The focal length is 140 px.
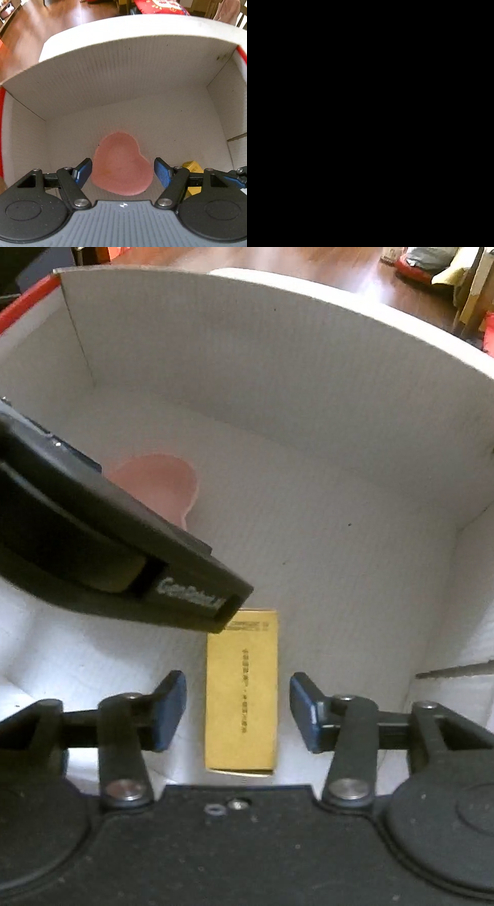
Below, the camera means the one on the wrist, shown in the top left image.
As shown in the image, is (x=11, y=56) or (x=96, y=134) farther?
(x=11, y=56)

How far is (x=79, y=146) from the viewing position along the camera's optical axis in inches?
7.37

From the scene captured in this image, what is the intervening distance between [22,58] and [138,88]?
5.831 ft

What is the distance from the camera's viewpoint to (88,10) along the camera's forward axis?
58.77 inches

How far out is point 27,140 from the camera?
5.43 inches

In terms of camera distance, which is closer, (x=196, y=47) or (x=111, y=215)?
(x=111, y=215)

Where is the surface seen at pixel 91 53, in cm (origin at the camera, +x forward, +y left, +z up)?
(11.5, 2.8, 6.3)

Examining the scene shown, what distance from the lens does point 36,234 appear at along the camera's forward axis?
0.109 ft

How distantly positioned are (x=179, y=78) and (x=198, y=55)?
0.047 m

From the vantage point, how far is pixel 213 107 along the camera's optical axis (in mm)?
202

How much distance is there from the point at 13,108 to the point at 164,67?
17.6 cm

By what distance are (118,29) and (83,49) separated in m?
0.213

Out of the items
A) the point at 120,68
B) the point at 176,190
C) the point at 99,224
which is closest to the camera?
the point at 99,224

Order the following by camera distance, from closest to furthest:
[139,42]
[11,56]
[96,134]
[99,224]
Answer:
[99,224] < [139,42] < [96,134] < [11,56]

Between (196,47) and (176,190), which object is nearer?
(176,190)

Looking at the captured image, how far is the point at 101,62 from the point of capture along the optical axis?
12.8cm

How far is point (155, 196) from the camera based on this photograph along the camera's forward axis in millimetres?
165

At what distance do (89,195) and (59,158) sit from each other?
0.214 ft

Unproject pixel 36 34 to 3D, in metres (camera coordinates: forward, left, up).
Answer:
(1.387, 1.191, 1.234)

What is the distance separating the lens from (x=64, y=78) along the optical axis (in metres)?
0.132

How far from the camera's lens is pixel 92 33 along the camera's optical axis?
0.862 feet

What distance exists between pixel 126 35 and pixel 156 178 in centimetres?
27.3

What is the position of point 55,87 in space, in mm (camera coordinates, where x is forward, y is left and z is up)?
(140, 74, 40)
